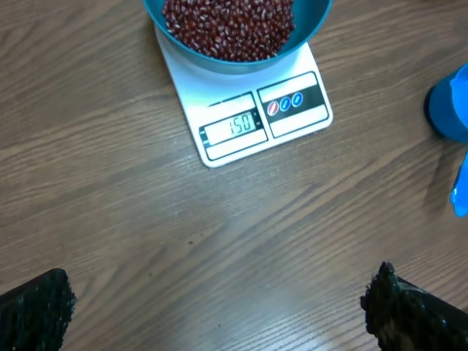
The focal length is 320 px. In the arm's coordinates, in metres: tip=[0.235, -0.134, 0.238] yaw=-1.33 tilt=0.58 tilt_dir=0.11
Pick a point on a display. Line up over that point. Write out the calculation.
Display: at (233, 127)
Spot straight below the gripper: (204, 234)
Offset right in the image: about 0.028 m
Offset up in the image: about 0.114 m
Image right, in the arm's axes = (cos(yaw), sin(yaw)) = (cos(-1.33), sin(-1.33)) = (0.238, -0.971)
Image up, in the arm's axes = (-sin(yaw), cos(yaw)) = (0.971, 0.238)
Move = offset right * image right + offset up * image up = 0.028 * (0.238, -0.971) + 0.114 * (0.971, 0.238) = (0.117, 0.000) m
Goal = tip + move = (0.235, -0.134) + (0.117, 0.000) = (0.352, -0.134) m
Length of the move = sqrt(0.117^2 + 0.000^2) = 0.117 m
Already lined up (within 0.02 m)? 0.117 >= 0.02, so no
